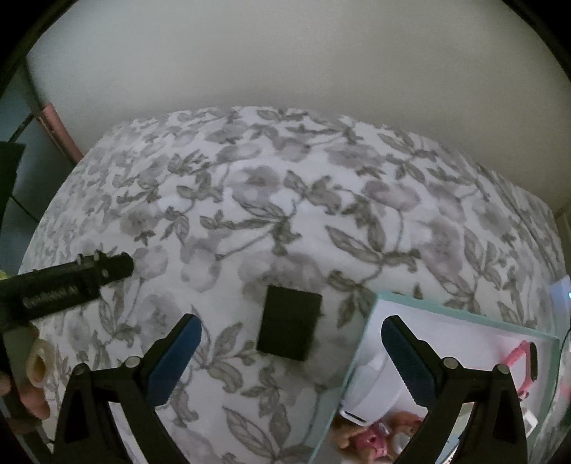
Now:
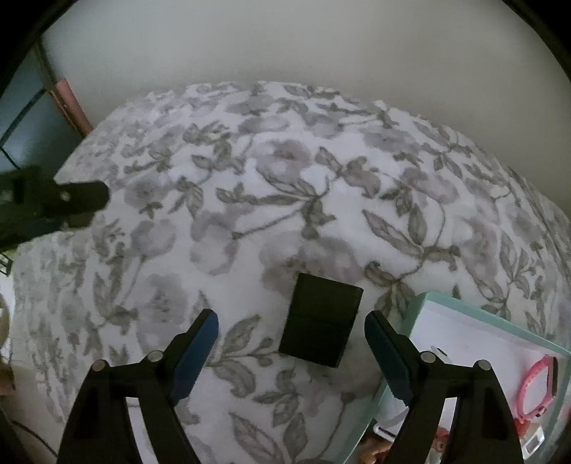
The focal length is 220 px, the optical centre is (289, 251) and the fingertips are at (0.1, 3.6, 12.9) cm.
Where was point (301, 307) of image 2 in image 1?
[271, 313]
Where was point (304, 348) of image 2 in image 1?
[278, 347]
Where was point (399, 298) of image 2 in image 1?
[360, 300]
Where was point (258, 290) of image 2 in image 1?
[239, 302]
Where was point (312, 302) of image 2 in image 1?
[280, 308]
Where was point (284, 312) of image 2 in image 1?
[260, 318]
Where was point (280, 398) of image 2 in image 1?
[263, 391]
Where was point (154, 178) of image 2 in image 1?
[145, 209]
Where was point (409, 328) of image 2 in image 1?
[366, 326]
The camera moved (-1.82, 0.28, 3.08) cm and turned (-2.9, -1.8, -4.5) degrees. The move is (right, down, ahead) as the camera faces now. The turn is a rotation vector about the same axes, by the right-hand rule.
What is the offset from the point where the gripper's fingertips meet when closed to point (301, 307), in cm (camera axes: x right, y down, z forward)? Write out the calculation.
Match in image 1: (271, 313)
Lens distortion: small
Corrected for the turn = (271, 313) rotated by (2.9, 1.8, 4.5) degrees = (274, 300)
Disparity in x = 274 - 301 = -27 px
Pixels from centre = 274 - 289 = -15 px
Depth = (focal length * move right - pixels from centre * move ahead) / disparity = (220 * (-1.82) - (-15) * 3.08) / (-27) = (-400.4 - (-46.2)) / (-27) = -354.2 / (-27) = 13.1 cm
Right of the camera = (x - centre x) * depth / focal length = (301 - 289) * 13.1 / 220 = 0.7 cm
Down from the camera = (y - centre y) * depth / focal length = (307 - 251) * 13.1 / 220 = 3.3 cm
Offset = (right, down, depth) - fingertips = (0.7, 3.3, 13.1) - (0.1, 3.6, 12.9) = (0.6, -0.3, 0.2) cm
Between the fingers? yes
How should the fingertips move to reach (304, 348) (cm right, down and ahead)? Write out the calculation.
Match in image 1: (278, 347)
Lens distortion: too large to triangulate
Depth ≈ 11.7 cm
Right of the camera ≈ 0.9 cm
Down from the camera ≈ 5.6 cm
Offset = (right, down, depth) - fingertips = (0.9, 5.6, 11.7) - (0.1, 3.6, 12.9) = (0.8, 2.0, -1.2) cm
Between the fingers? maybe
